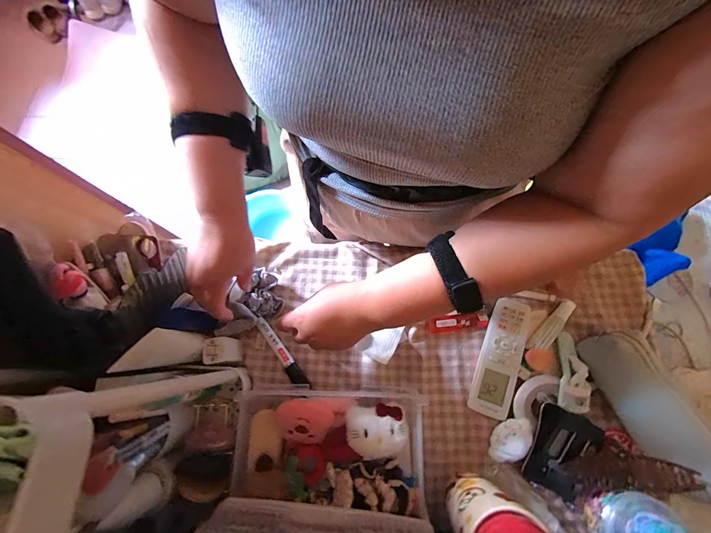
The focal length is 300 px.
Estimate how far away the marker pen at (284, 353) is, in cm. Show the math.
Edges: (257, 317), (306, 386)
True size across the line of sight ≈ 12.4 cm
Size in the image = √((306 - 257)² + (386 - 317)²) = 85 px
Depth = focal length × true size / size in the image = 300 × 12.4 / 85 = 43.8 cm
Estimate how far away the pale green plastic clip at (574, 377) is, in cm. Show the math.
Edges: (568, 332), (569, 411)
True size across the line of sight ≈ 10.5 cm
Size in the image = √((569 - 568)² + (411 - 332)²) = 79 px
Depth = focal length × true size / size in the image = 300 × 10.5 / 79 = 39.9 cm
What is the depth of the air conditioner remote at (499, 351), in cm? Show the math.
Edges: (515, 298), (485, 416)
True size across the line of sight ≈ 16.9 cm
Size in the image = √((515 - 485)² + (416 - 298)²) = 122 px
Depth = focal length × true size / size in the image = 300 × 16.9 / 122 = 41.6 cm
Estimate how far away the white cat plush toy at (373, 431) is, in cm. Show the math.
Edges: (346, 430), (408, 430)
True size across the line of sight ≈ 7.6 cm
Size in the image = 408 - 346 = 62 px
Depth = focal length × true size / size in the image = 300 × 7.6 / 62 = 36.8 cm
